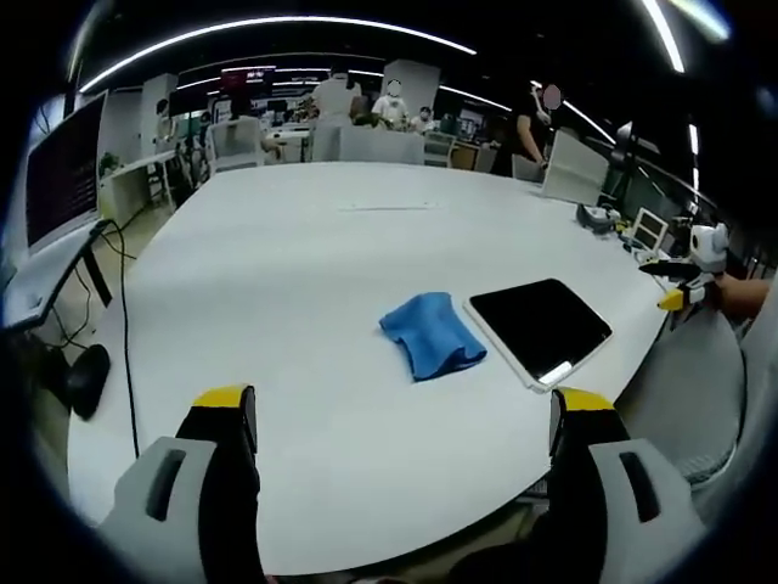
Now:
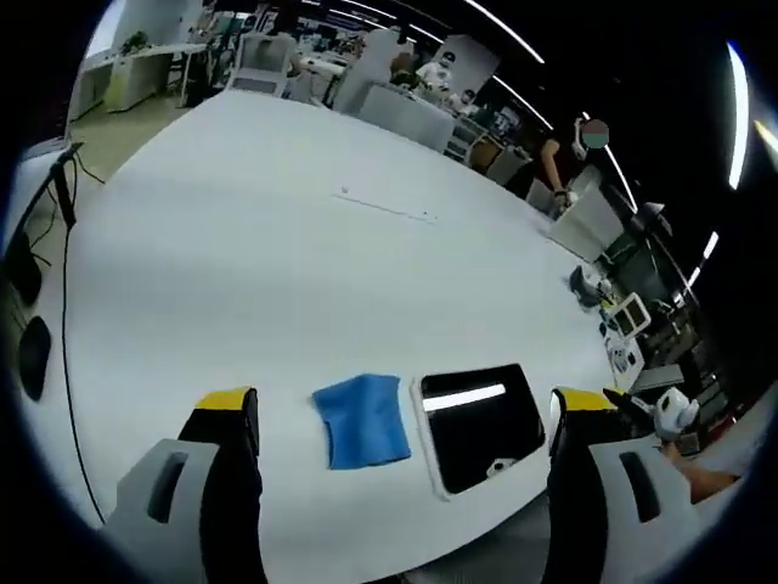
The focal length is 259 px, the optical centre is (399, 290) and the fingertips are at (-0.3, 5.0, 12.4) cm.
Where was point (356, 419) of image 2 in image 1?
[424, 330]
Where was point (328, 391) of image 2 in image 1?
[392, 315]
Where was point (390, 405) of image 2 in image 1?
[450, 314]
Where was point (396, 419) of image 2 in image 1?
[460, 323]
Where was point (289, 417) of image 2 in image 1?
[361, 349]
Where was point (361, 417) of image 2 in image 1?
[429, 327]
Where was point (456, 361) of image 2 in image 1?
[494, 284]
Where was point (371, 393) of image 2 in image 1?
[429, 306]
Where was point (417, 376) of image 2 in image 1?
[465, 298]
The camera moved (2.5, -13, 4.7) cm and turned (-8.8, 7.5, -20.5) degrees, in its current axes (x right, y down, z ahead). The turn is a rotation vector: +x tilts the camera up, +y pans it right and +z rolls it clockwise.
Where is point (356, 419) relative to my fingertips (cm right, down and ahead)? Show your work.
Same point in image 1: (424, 330)
Lens distortion: too large to triangulate
Estimated depth ≈ 23.6 cm
Right of the camera ≈ -4.4 cm
Down from the camera ≈ 13.0 cm
Offset = (right, down, depth) - fingertips = (-4.4, 13.0, 23.6) - (-0.3, 5.0, 12.4) = (-4.1, 8.0, 11.2) cm
Between the fingers? no
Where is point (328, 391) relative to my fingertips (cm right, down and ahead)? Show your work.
Same point in image 1: (392, 315)
Lens distortion: too large to triangulate
Estimated depth ≈ 24.2 cm
Right of the camera ≈ -7.2 cm
Down from the camera ≈ 10.3 cm
Offset = (right, down, depth) - fingertips = (-7.2, 10.3, 24.2) - (-0.3, 5.0, 12.4) = (-6.9, 5.3, 11.8) cm
Between the fingers? no
